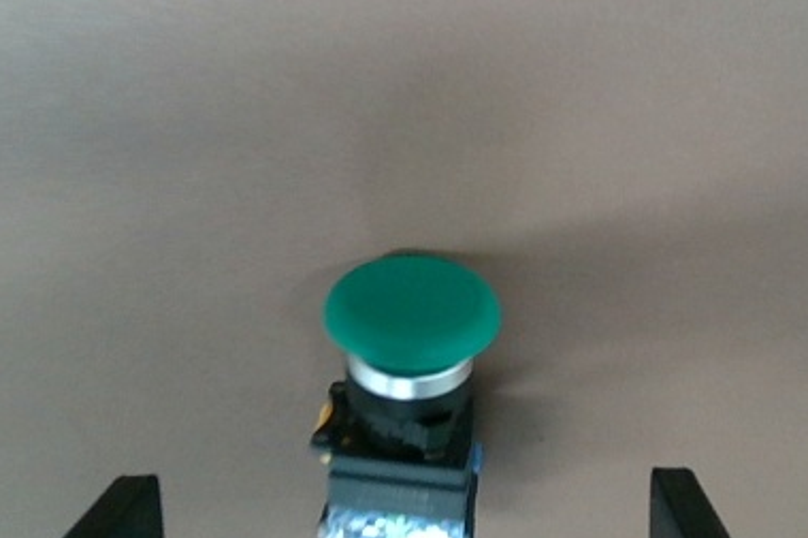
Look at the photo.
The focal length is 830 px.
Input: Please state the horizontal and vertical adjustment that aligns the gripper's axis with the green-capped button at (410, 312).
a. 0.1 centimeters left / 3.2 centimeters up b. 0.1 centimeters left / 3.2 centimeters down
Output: a
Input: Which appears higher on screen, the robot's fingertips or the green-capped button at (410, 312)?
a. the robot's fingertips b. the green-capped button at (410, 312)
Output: b
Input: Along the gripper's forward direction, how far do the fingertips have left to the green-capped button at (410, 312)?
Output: 1.7 centimeters
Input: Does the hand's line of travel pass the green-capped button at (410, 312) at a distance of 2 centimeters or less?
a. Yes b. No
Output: b
